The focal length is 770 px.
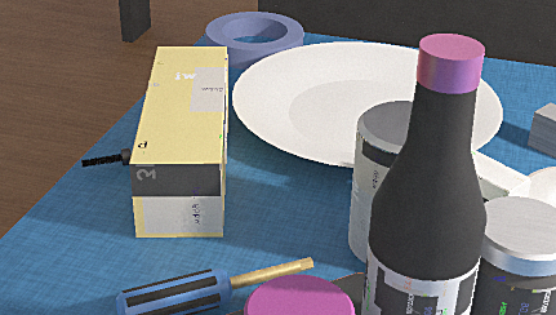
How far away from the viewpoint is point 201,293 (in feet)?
1.706

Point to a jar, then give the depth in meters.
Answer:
(517, 298), 0.421 meters

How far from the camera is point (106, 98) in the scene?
102.41 inches

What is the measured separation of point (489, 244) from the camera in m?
0.419

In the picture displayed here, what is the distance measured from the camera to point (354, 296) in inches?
21.14

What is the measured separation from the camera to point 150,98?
648mm

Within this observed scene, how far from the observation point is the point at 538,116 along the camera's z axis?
2.315 ft

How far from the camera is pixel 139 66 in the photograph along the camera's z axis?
9.236 ft

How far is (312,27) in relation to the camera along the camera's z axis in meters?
1.158
